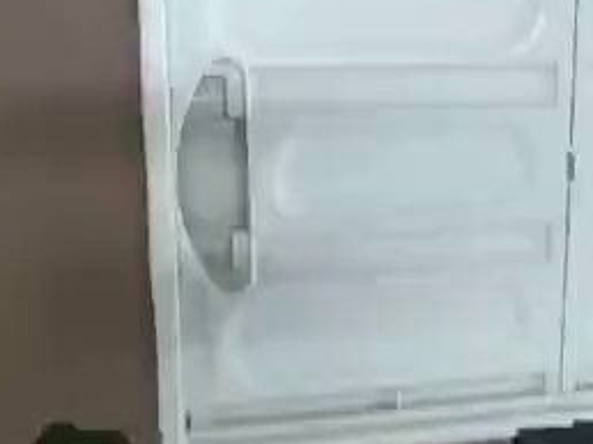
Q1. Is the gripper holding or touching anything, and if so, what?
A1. The gripper doesn't appear to be holding or touching anything.

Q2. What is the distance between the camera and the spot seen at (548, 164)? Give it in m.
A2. 0.441

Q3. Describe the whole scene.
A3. A white, molded panel with raised ridges and rounded recesses fills most of the view, with a curved, handle-like piece near its left side. A plain brown surface runs down the left edge of the photo. Small dark shapes show at the bottom left and bottom right corners.

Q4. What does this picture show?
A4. It shows a close-up, slightly blurry view of a white molded panel with a curved handle-like part, next to a brown surface.

